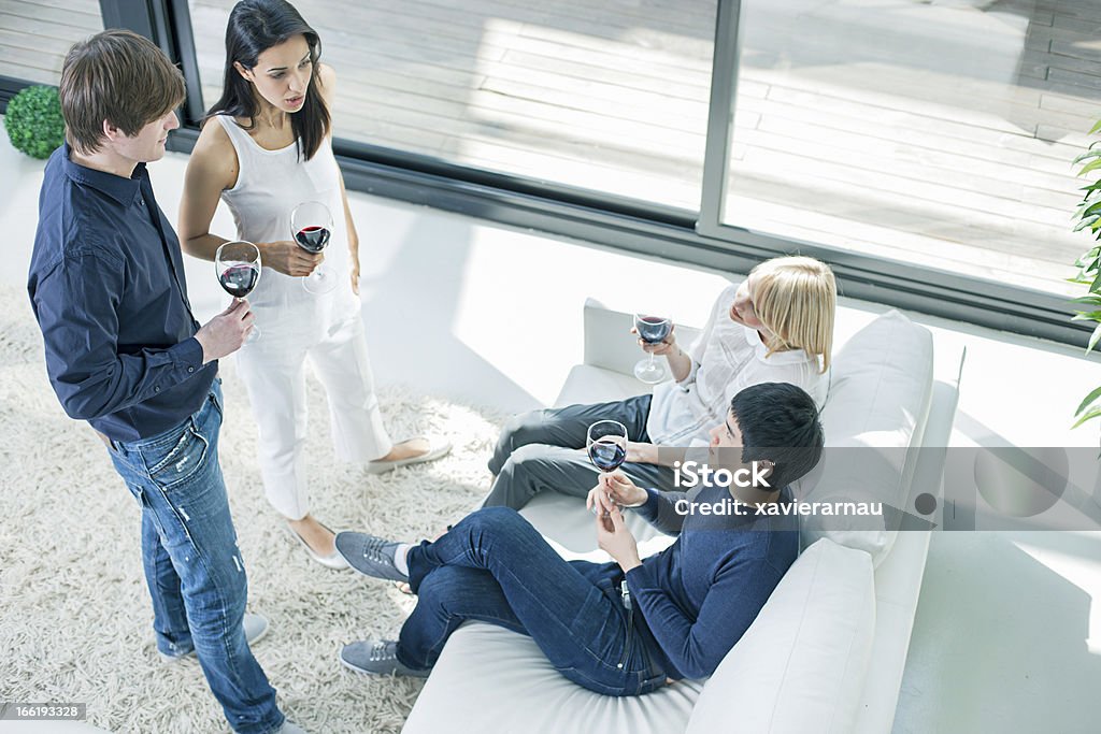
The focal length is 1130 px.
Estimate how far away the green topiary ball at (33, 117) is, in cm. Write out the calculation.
Edges: (35, 84), (35, 159)
Physical size ≈ 30.3 cm
Size in pixels = 159 − 84 = 75 px
Distance = focal length × physical size / size in pixels = 1130 × 30.3 / 75 = 456.5 cm
